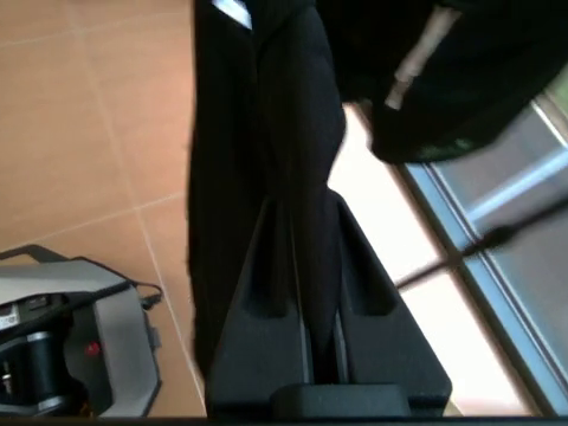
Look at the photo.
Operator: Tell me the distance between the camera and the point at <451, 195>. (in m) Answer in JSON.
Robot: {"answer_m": 1.349}
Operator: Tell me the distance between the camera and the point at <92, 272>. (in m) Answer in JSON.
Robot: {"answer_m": 0.892}
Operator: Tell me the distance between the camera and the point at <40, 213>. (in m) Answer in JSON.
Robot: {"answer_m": 1.136}
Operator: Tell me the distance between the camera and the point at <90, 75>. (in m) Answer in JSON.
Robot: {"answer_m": 1.352}
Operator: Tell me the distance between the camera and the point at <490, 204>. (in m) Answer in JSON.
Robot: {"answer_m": 1.340}
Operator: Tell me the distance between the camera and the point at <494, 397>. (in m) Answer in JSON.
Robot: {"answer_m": 1.155}
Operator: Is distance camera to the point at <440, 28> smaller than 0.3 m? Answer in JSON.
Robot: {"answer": false}
